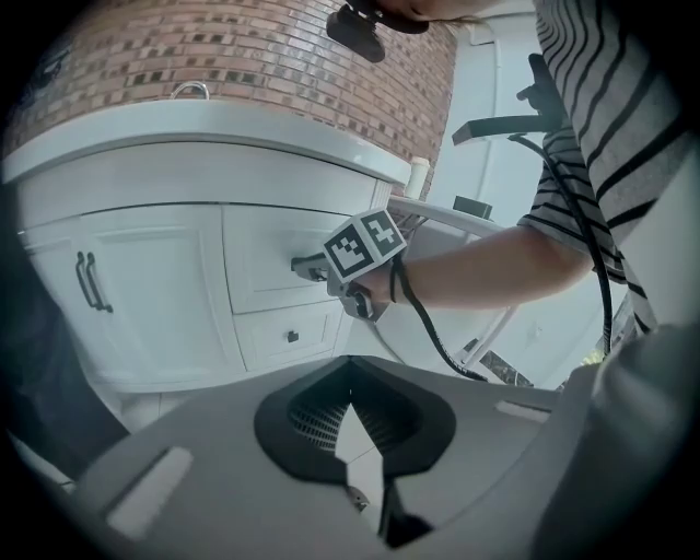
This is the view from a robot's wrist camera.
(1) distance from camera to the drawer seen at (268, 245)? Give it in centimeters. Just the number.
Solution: 28.2
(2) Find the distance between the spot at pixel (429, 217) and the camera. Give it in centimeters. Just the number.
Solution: 58.2
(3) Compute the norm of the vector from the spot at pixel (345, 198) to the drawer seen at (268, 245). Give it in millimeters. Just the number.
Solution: 177
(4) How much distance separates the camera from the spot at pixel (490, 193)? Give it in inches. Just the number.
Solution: 29.0
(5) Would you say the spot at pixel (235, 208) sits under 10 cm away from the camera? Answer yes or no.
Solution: no
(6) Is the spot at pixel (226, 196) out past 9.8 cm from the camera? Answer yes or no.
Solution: yes
